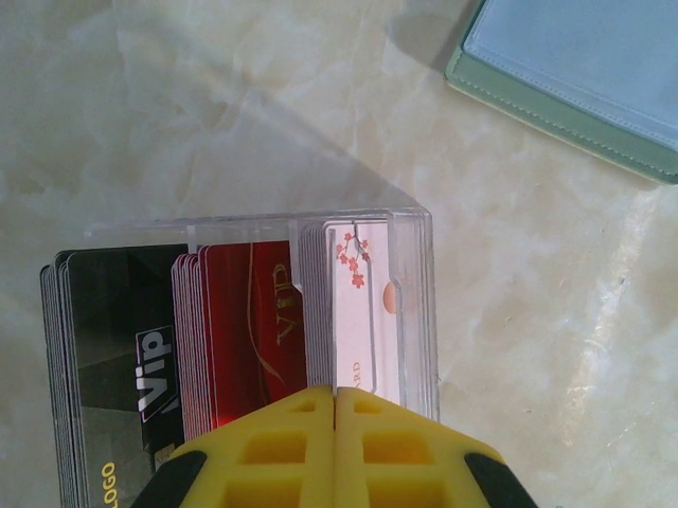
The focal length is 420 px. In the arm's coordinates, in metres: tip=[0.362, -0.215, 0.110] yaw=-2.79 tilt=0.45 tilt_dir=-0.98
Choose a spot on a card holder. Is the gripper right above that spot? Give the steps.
Card holder: at (593, 64)
Going straight down, the gripper lands at: (359, 329)
Error right in the picture: about 0.092 m
Error up in the picture: about 0.110 m
Picture right, in the arm's axes = (cos(yaw), sin(yaw)) = (cos(-2.79), sin(-2.79)) = (-0.939, -0.344)
Picture up, in the arm's axes = (-sin(yaw), cos(yaw)) = (0.344, -0.939)
Move = error right * picture right + error up * picture up = 0.092 * (-0.939, -0.344) + 0.110 * (0.344, -0.939) = (-0.049, -0.135) m
New position = tip + move = (0.362, -0.215) + (-0.049, -0.135) = (0.313, -0.350) m
Distance to move = sqrt((-0.049)^2 + (-0.135)^2) = 0.144 m
Lined up (within 0.02 m)? 0.144 >= 0.02, so no
